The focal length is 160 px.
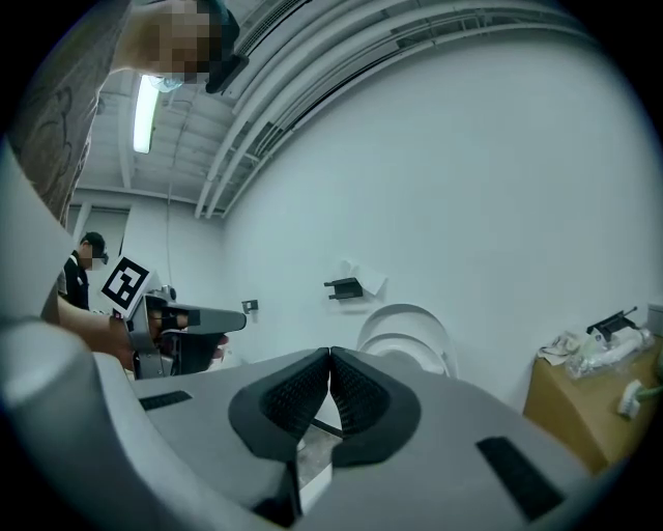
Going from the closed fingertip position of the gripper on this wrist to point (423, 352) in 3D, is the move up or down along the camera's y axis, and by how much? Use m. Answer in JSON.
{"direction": "down", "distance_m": 0.212}

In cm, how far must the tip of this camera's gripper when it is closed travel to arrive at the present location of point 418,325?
48.1

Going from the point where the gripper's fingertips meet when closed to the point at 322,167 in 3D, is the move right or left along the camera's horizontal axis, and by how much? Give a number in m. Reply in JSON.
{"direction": "left", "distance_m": 0.062}

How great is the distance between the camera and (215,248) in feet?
7.203

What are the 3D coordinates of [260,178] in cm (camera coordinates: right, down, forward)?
(-85.7, -104.0, 163.0)

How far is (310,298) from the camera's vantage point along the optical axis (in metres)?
0.995

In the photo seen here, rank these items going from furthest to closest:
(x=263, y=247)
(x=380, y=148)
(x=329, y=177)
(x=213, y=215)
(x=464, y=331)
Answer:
(x=213, y=215) → (x=263, y=247) → (x=329, y=177) → (x=380, y=148) → (x=464, y=331)

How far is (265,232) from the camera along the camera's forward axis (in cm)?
142.1

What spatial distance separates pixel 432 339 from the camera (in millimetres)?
417

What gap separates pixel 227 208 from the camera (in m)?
2.106

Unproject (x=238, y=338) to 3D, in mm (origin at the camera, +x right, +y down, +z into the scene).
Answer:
(-1205, 937, 1732)

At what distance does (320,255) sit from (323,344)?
1.815ft

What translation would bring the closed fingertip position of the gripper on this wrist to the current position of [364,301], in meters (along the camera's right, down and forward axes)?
(0.166, 0.124, 0.657)

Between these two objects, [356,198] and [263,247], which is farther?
[263,247]

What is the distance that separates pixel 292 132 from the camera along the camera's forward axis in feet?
3.738

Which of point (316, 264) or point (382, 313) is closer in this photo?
point (382, 313)

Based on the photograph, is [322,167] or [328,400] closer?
[328,400]

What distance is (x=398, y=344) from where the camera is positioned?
0.449 meters

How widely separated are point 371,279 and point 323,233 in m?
0.426

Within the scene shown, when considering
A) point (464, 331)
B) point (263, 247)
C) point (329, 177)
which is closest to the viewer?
point (464, 331)

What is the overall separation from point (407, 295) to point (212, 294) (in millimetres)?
2538

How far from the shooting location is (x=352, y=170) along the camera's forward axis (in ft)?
2.812

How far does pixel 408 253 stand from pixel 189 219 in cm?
298.9

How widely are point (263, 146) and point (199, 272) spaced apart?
6.361 ft

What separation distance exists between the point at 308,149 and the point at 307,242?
823 millimetres

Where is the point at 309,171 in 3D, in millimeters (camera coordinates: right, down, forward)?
(-179, -732, 1099)

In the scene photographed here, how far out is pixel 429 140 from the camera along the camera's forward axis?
584mm
